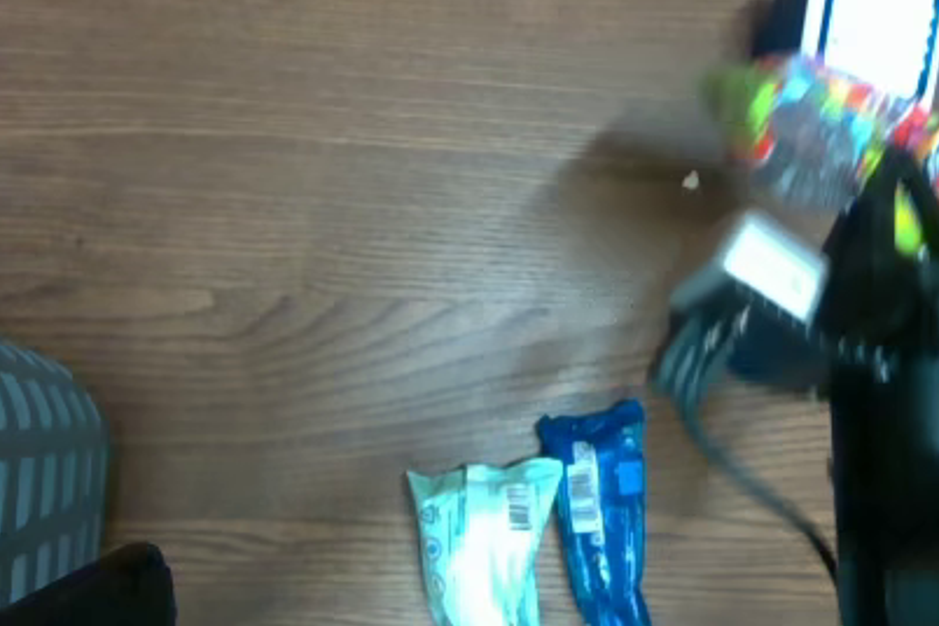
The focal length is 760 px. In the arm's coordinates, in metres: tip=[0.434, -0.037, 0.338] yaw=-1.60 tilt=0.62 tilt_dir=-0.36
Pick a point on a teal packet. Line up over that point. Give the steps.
Teal packet: at (482, 505)
Spot straight below the gripper: (422, 452)
Offset right in the image ≈ 0.031 m
Offset up in the image ≈ -0.026 m
Image right, in the arm's axes = (cos(yaw), sin(yaw)) = (cos(-1.60), sin(-1.60)) = (-0.029, -1.000)
Image up, in the arm's axes = (-sin(yaw), cos(yaw)) = (1.000, -0.029)
Move = offset right × image right + offset up × image up = 0.031 × (-0.029, -1.000) + (-0.026) × (1.000, -0.029) = (-0.027, -0.030) m
New position = tip + move = (0.434, -0.037) + (-0.027, -0.030) = (0.407, -0.067) m
Distance to move = √((-0.027)² + (-0.030)²) = 0.040 m
Already lined up (within 0.02 m)? 0.040 ≥ 0.02, so no
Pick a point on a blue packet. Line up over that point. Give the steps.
Blue packet: at (592, 442)
Spot straight below the gripper: (422, 452)
Offset right in the image ≈ 0.093 m
Offset up in the image ≈ 0.007 m
Image right, in the arm's axes = (cos(yaw), sin(yaw)) = (cos(-1.60), sin(-1.60)) = (-0.029, -1.000)
Image up, in the arm's axes = (-sin(yaw), cos(yaw)) = (1.000, -0.029)
Move = offset right × image right + offset up × image up = 0.093 × (-0.029, -1.000) + 0.007 × (1.000, -0.029) = (0.004, -0.093) m
New position = tip + move = (0.434, -0.037) + (0.004, -0.093) = (0.438, -0.130) m
Distance to move = √(0.004² + (-0.093)²) = 0.093 m
Already lined up (within 0.02 m)? 0.093 ≥ 0.02, so no
